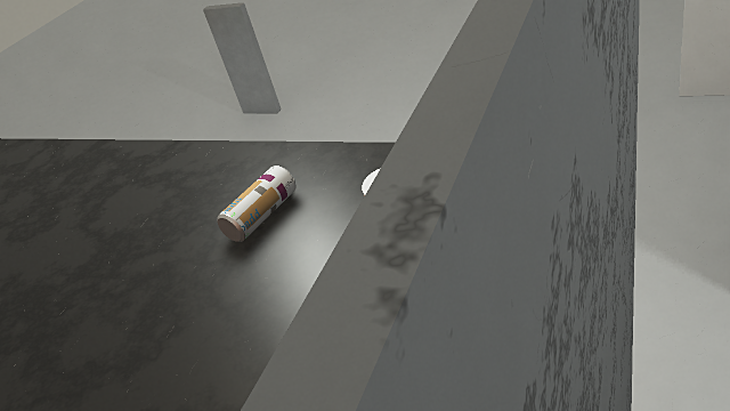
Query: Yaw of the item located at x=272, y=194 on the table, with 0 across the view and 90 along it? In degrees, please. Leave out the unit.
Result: 56
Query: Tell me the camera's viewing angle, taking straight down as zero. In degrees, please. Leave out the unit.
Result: 54
